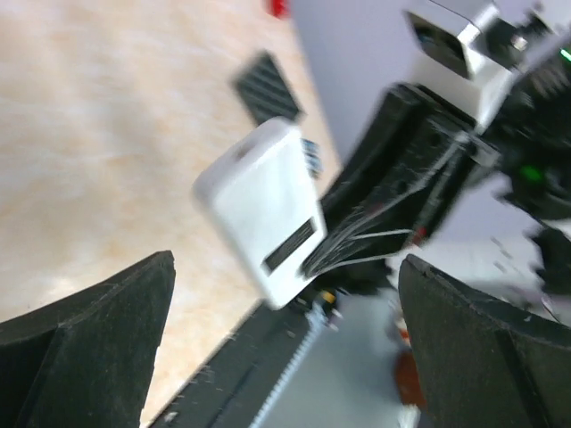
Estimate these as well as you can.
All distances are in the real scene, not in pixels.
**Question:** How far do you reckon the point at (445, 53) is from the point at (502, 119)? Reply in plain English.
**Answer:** The segment joining the point at (445, 53) and the point at (502, 119) has a length of 93 millimetres.

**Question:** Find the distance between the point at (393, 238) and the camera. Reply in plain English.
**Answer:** The point at (393, 238) lies at roughly 266 millimetres from the camera.

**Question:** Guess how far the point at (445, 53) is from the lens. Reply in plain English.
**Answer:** The point at (445, 53) lies at roughly 203 millimetres from the camera.

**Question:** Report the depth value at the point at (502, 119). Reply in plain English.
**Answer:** From the lens, the point at (502, 119) is about 266 millimetres away.

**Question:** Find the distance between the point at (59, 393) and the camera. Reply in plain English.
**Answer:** Relative to the camera, the point at (59, 393) sits at a depth of 75 millimetres.

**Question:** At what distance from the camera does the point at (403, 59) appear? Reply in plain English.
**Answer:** The camera depth at the point at (403, 59) is 756 millimetres.

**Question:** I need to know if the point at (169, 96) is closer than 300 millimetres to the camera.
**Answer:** No.

